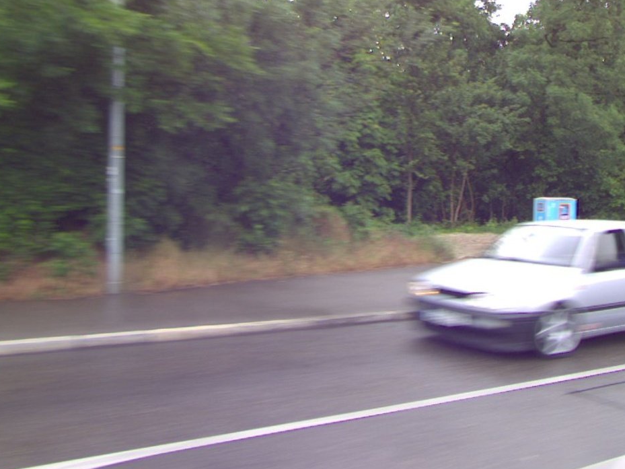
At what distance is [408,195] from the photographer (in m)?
25.7

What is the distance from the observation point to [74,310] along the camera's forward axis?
10071 mm

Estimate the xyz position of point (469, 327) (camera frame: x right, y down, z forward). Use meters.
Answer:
(1.78, 1.01, 7.56)

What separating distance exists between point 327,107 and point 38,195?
5.20m

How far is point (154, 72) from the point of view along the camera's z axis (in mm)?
9852

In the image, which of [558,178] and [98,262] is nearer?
[98,262]

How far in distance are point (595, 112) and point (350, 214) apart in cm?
1436

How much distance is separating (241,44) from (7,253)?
4.55 m

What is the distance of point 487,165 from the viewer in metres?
27.2

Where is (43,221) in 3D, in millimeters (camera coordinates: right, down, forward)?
(-4022, -195, 9877)

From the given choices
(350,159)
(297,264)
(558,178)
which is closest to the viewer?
(297,264)

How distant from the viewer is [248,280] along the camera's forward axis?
10830 millimetres

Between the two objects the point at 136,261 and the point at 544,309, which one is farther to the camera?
the point at 136,261

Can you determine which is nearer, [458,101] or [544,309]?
[544,309]

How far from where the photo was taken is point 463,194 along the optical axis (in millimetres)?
28452

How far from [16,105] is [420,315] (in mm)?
6437

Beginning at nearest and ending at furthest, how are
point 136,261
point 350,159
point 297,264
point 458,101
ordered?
1. point 136,261
2. point 297,264
3. point 350,159
4. point 458,101

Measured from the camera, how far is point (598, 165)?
26965 mm

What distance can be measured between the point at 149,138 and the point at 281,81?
8.23ft

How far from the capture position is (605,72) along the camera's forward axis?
27.0 meters

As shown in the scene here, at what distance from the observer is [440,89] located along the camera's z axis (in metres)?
24.4

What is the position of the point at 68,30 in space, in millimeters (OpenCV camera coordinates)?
(-3147, -2525, 8408)

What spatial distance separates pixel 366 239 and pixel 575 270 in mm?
6618
